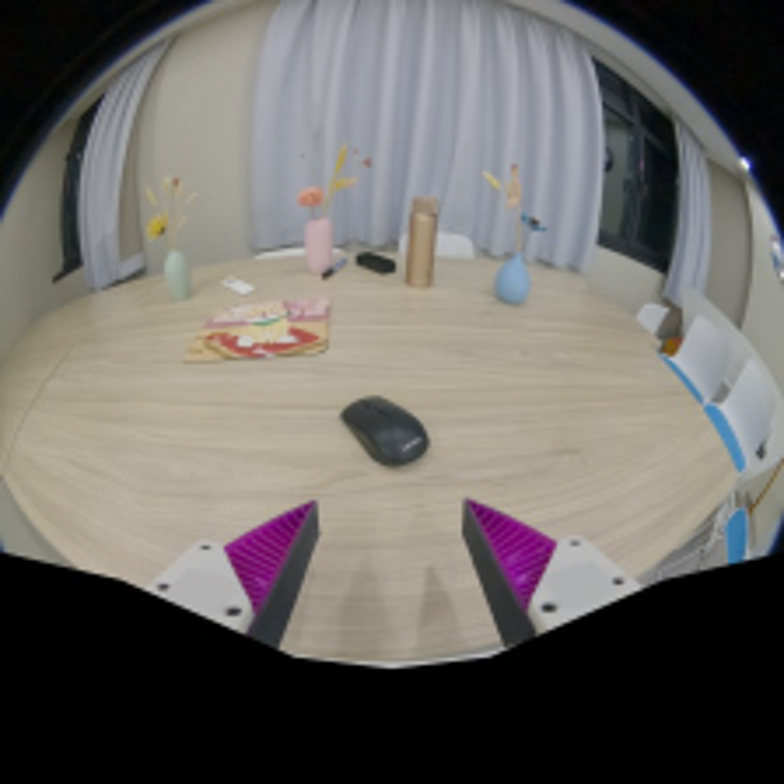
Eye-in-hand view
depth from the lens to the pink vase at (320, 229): 65.7 cm
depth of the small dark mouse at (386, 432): 30.8 cm
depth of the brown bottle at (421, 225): 59.7 cm
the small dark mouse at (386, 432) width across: 5.9 cm
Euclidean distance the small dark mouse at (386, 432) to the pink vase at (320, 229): 58.3 cm
